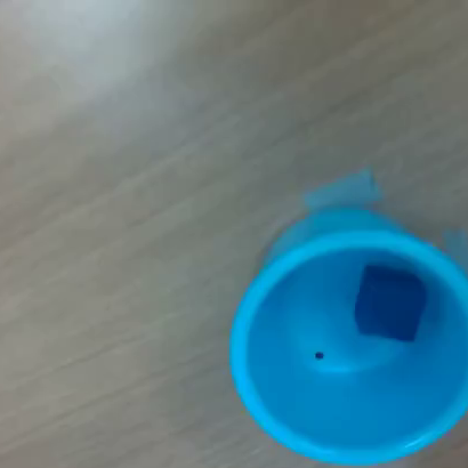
the blue bin grip opening:
10 cm
